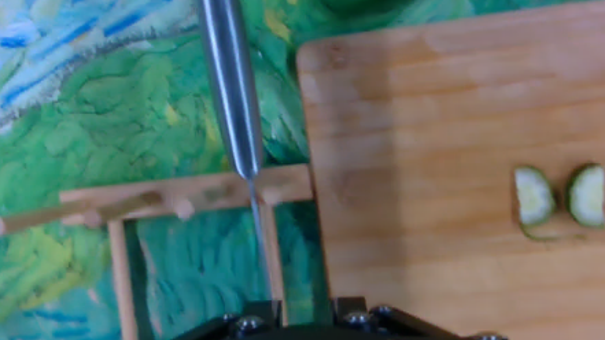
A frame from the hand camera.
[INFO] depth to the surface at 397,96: 36.3 centimeters
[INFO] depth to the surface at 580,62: 35.4 centimeters
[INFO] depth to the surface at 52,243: 40.3 centimeters
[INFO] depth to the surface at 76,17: 39.2 centimeters
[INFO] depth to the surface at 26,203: 40.4 centimeters
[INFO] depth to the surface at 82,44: 39.3 centimeters
